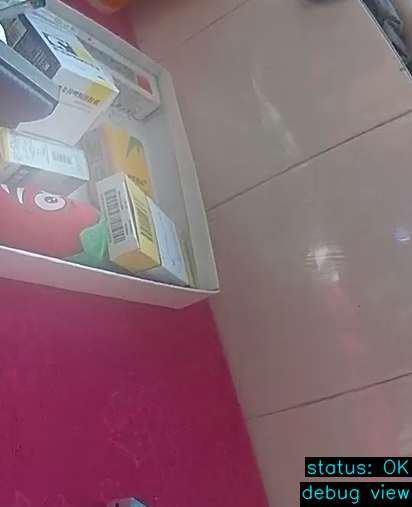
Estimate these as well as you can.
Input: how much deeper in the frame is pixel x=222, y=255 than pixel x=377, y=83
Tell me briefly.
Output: 6.3 cm behind.
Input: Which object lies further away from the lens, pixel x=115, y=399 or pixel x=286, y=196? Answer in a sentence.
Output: That's pixel x=286, y=196.
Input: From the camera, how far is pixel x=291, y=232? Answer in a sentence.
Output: I'd estimate 40.3 cm.
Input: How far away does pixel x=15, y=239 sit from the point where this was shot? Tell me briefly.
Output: Approximately 24.5 cm.
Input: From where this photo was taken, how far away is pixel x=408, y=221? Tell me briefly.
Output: 35.1 cm from the camera.
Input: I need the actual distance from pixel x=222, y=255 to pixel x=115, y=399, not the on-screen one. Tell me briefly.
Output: About 18.6 cm apart.
